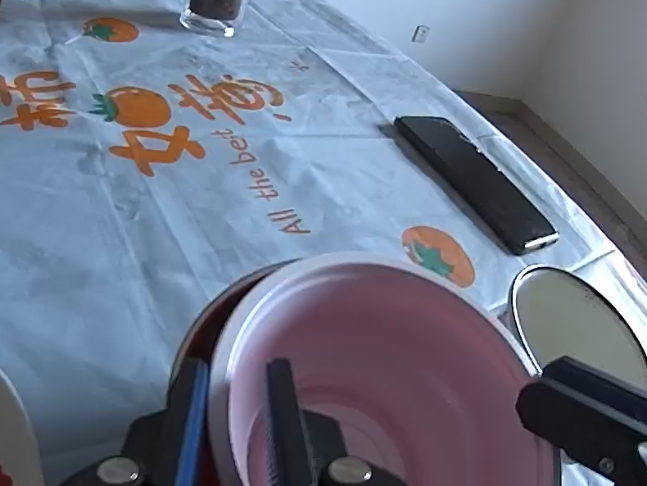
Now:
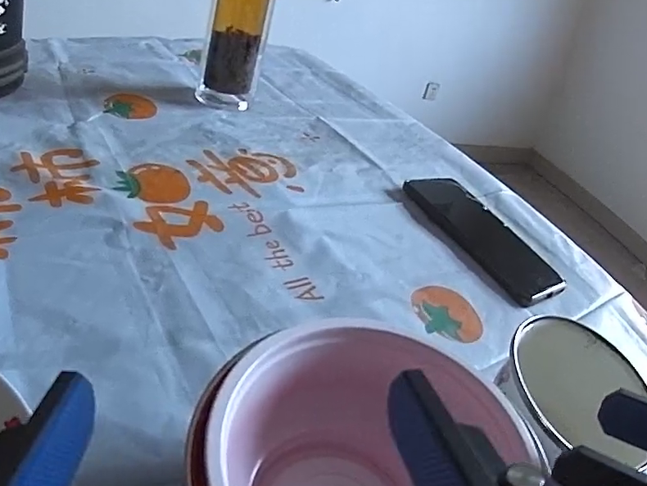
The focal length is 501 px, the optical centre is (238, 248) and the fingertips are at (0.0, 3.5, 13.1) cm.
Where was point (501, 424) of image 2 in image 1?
[514, 370]
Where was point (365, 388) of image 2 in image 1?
[377, 329]
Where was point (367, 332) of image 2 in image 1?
[381, 269]
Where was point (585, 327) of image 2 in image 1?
[582, 281]
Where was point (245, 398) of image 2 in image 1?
[251, 337]
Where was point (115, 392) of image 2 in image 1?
[85, 329]
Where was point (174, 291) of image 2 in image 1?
[151, 220]
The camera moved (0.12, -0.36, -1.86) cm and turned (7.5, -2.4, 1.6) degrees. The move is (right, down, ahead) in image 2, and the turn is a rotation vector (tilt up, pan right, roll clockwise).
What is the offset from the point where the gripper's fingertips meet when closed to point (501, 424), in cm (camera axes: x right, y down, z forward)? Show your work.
In image 1: (514, 370)
Lens distortion: too large to triangulate
Estimated depth ≈ 15.7 cm
Right of the camera ≈ 9.6 cm
Down from the camera ≈ 6.4 cm
Offset = (right, down, depth) - fingertips = (9.6, 6.4, 15.7) - (0.0, 3.5, 13.1) = (9.6, 2.9, 2.6) cm
Between the fingers? no
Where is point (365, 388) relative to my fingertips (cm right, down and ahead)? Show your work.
In image 1: (377, 329)
Lens distortion: too large to triangulate
Estimated depth ≈ 18.3 cm
Right of the camera ≈ 4.9 cm
Down from the camera ≈ 5.4 cm
Offset = (right, down, depth) - fingertips = (4.9, 5.4, 18.3) - (0.0, 3.5, 13.1) = (4.9, 1.9, 5.2) cm
Between the fingers? no
